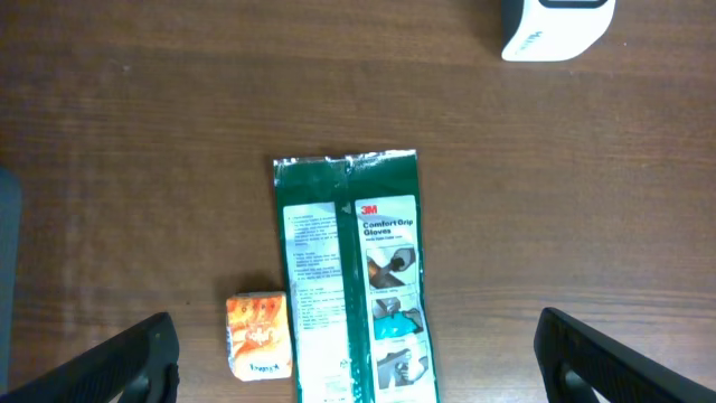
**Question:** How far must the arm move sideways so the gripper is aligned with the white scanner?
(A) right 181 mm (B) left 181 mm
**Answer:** A

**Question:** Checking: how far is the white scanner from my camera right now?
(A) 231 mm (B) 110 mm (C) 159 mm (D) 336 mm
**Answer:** D

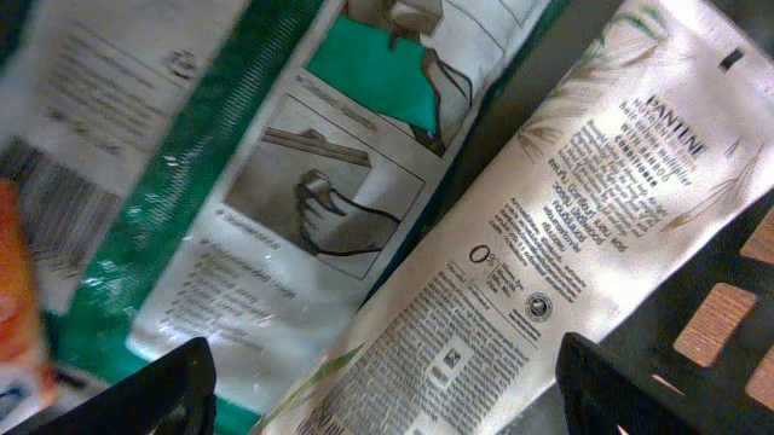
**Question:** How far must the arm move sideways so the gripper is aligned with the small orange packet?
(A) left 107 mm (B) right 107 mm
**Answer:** A

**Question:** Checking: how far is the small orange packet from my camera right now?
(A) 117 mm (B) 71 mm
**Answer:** A

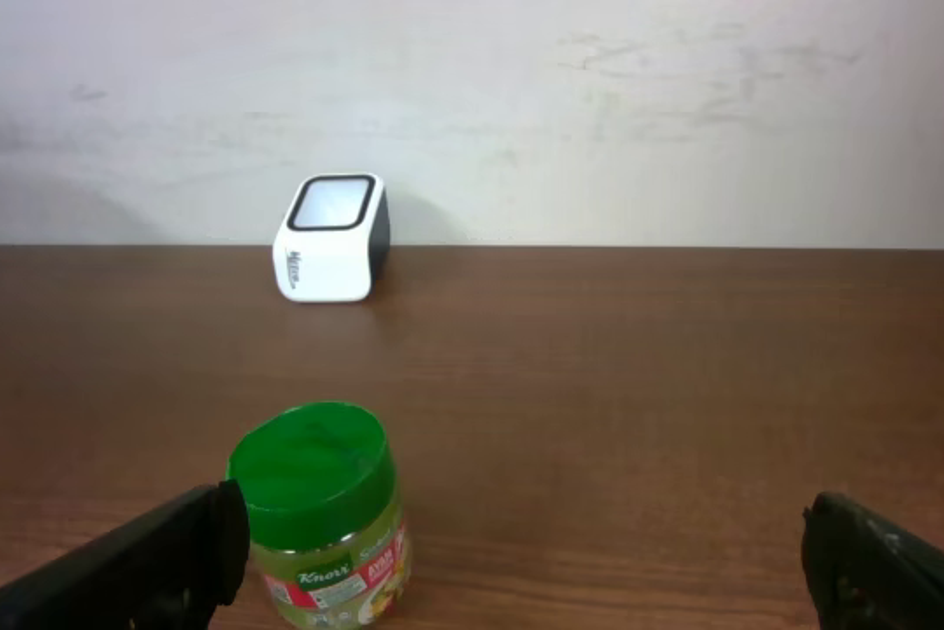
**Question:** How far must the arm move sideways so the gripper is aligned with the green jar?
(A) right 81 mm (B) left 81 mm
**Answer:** B

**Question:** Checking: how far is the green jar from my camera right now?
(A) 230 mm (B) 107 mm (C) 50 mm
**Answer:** A

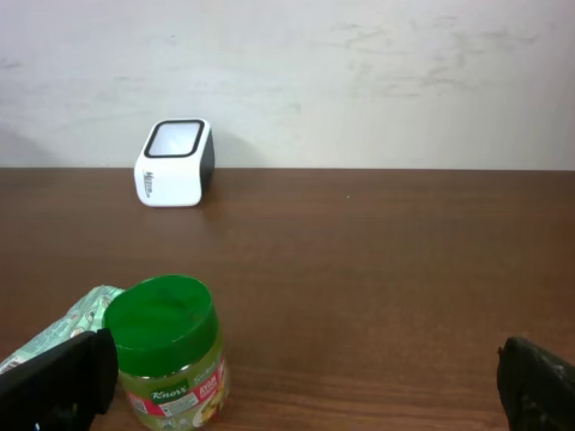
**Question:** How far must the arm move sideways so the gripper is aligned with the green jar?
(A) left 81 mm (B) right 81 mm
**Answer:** A

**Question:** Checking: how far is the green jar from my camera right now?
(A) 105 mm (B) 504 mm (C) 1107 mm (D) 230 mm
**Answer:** D

